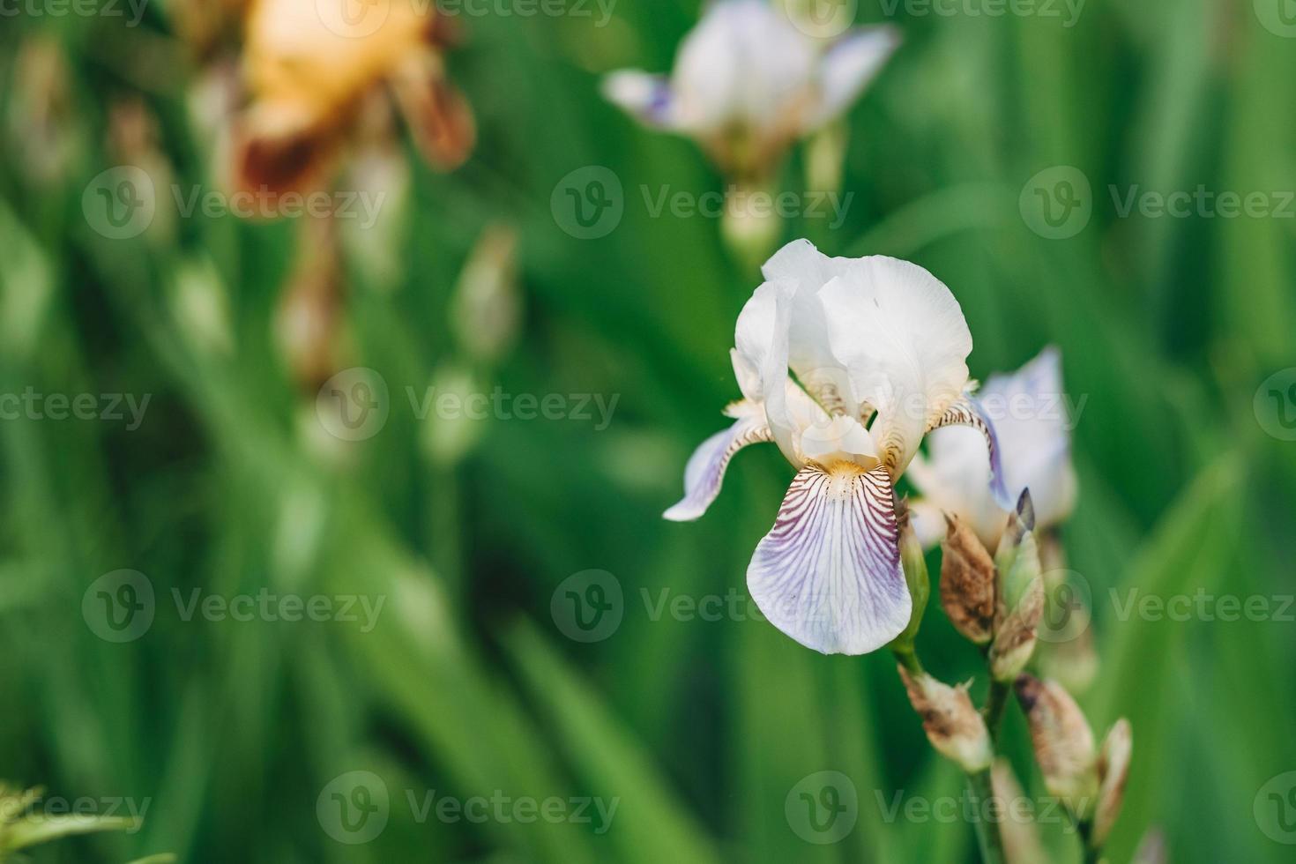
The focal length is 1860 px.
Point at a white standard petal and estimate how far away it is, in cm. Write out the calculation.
Position in the image: (897, 348)
Endpoints: (876, 256), (915, 452)
Apparent size = √((915 - 876)² + (452 - 256)²) = 200 px
Actual size ≈ 4.9 cm
Distance from the camera = focal length × actual size / apparent size = 1860 × 4.9 / 200 = 45.6 cm
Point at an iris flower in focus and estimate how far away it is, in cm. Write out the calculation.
Position in the image: (840, 434)
Endpoints: (816, 648), (860, 259)
Apparent size = √((860 - 816)² + (648 - 259)²) = 391 px
Actual size ≈ 9.5 cm
Distance from the camera = focal length × actual size / apparent size = 1860 × 9.5 / 391 = 45.2 cm
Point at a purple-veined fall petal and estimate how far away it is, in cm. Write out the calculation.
Position in the image: (833, 562)
Endpoints: (832, 653), (837, 463)
Apparent size = √((837 - 832)² + (653 - 463)²) = 190 px
Actual size ≈ 4.4 cm
Distance from the camera = focal length × actual size / apparent size = 1860 × 4.4 / 190 = 43.1 cm
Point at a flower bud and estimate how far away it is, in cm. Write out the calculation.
Position in the image: (1016, 593)
Endpoints: (1009, 681), (1025, 491)
Apparent size = √((1025 - 1009)² + (681 - 491)²) = 191 px
Actual size ≈ 4.5 cm
Distance from the camera = focal length × actual size / apparent size = 1860 × 4.5 / 191 = 43.8 cm
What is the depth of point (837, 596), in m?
0.423
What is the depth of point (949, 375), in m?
0.451
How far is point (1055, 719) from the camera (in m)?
0.459
